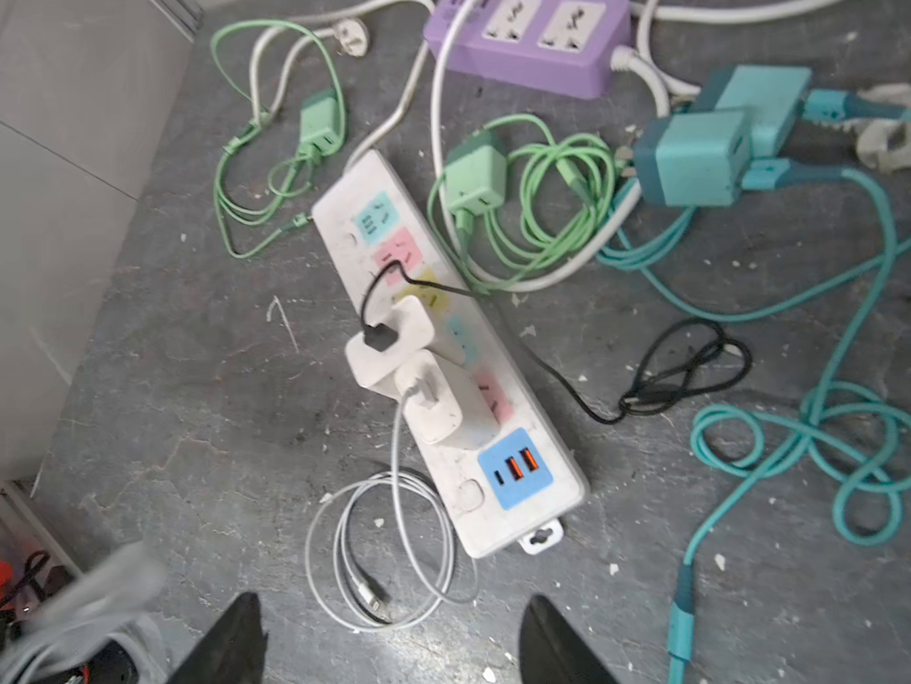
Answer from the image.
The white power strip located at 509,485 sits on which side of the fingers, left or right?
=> Right
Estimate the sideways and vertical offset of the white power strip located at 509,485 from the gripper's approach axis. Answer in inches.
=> Right by 2.8 in; down by 3.5 in
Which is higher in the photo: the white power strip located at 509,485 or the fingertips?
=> The white power strip located at 509,485
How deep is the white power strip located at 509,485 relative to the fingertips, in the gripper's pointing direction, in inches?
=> 5.4 in
